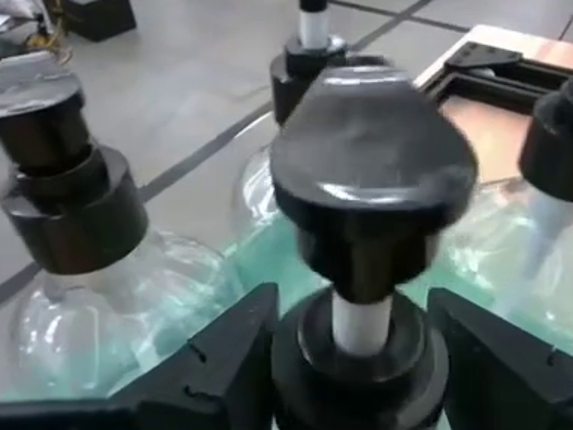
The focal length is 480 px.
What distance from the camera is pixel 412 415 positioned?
3.03 inches

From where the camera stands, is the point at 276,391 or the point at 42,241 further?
the point at 42,241

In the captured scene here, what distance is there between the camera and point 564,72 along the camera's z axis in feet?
1.606

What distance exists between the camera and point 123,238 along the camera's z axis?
148 millimetres

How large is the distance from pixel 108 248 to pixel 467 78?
452 mm

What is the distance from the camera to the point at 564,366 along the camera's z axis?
66 mm

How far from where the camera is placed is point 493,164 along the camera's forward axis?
416 millimetres

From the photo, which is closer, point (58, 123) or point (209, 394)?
point (209, 394)

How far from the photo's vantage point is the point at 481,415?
0.251ft

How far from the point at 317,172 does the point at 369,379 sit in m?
0.037

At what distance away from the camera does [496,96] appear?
0.482m

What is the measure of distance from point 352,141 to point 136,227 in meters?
0.107

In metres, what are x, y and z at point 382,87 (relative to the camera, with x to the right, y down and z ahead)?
(0.014, -0.018, 0.069)

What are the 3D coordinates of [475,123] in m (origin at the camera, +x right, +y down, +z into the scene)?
(0.187, -0.091, 0.468)

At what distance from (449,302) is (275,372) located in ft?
0.120

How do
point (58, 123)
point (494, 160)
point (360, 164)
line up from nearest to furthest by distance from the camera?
point (360, 164)
point (58, 123)
point (494, 160)

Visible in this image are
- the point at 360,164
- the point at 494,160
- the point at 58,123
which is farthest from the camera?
the point at 494,160

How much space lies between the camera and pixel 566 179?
6.18 inches

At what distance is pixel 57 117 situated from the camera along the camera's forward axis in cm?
12.7

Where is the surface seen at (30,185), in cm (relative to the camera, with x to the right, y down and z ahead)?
(-6.9, -0.8, 13.4)

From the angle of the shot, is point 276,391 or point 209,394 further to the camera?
point 276,391

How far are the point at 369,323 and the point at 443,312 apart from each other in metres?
0.027

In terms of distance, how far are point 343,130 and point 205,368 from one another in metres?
0.038
